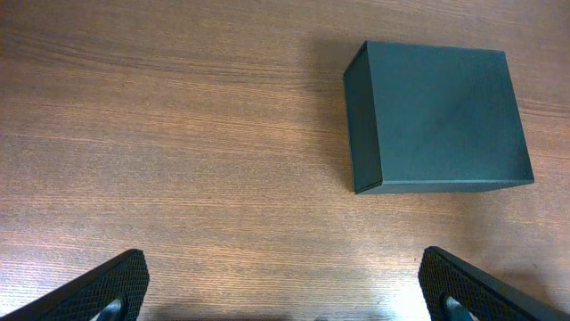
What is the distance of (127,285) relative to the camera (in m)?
0.084

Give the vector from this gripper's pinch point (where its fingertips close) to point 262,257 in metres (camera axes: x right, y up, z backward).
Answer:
(-0.029, -0.086, -0.265)

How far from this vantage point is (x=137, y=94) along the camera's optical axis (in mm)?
380

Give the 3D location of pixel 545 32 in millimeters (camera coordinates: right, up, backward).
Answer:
(480, 238, -531)

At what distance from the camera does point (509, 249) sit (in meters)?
0.418

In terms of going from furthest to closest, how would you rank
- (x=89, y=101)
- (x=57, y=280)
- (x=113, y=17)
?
(x=113, y=17)
(x=89, y=101)
(x=57, y=280)

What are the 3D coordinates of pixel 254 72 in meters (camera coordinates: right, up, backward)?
(-0.046, 0.127, -0.415)

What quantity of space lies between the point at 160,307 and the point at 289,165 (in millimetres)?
228

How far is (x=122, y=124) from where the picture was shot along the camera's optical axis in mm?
368

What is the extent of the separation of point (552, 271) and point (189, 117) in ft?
1.860

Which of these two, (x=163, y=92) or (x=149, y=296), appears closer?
(x=149, y=296)

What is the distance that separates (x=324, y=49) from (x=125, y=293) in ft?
1.413

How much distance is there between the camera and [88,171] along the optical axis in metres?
0.349

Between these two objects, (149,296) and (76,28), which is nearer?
(149,296)

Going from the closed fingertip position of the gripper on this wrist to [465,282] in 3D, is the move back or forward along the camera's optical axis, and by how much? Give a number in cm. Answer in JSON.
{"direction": "back", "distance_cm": 2.3}

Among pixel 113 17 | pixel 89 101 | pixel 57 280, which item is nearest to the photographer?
pixel 57 280

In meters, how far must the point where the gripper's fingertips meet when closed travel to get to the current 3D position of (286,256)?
0.284

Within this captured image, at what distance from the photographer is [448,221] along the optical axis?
0.413 m

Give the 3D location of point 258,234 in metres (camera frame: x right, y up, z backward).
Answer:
(-0.035, -0.092, -0.366)

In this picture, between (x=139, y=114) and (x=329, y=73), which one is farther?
(x=329, y=73)

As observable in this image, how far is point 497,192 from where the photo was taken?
437 millimetres

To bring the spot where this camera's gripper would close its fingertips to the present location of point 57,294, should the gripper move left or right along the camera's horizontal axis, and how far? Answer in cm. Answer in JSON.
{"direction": "left", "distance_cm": 5.0}

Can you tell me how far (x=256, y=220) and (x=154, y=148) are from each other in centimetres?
15.9

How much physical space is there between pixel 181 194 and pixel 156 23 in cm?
24.8

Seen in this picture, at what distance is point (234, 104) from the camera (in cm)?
39.9

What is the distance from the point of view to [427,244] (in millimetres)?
400

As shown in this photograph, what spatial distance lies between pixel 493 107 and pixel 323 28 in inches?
10.41
